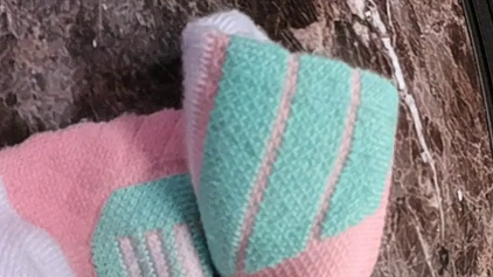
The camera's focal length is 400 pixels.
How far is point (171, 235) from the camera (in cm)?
7.8
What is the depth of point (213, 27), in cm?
7.7
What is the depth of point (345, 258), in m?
0.08
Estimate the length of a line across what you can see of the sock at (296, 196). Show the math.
Physical size ≈ 4.0 cm
Edges: (196, 196), (387, 196)
Apparent size = 387 - 196 = 191 px
